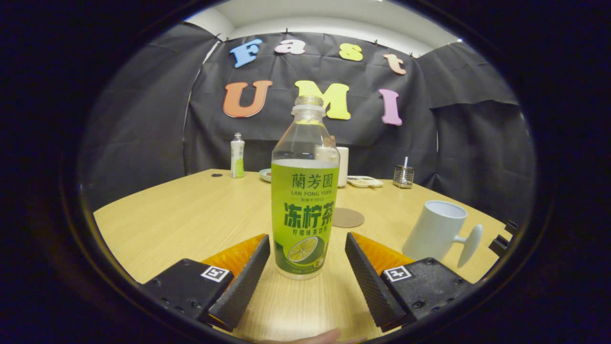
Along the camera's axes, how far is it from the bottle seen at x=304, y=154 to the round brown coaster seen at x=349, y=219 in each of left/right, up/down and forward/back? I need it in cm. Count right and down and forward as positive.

(+8.8, +12.4, +19.5)

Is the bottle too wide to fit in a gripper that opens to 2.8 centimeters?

yep

